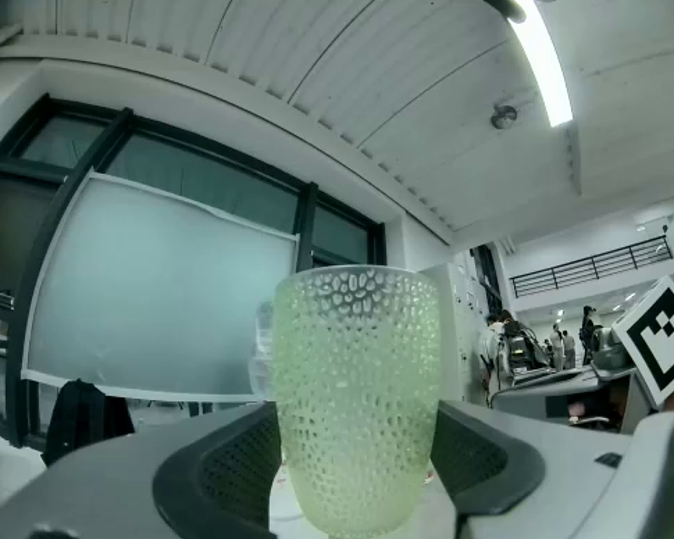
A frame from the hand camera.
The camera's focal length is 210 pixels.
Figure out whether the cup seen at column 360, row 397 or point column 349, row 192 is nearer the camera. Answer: the cup seen at column 360, row 397
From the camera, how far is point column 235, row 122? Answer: 1.37 metres
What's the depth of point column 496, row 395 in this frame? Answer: 0.15 metres
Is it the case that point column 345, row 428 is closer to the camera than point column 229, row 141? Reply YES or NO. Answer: YES
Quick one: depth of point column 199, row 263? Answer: 1.21 metres
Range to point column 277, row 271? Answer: 1.53 metres
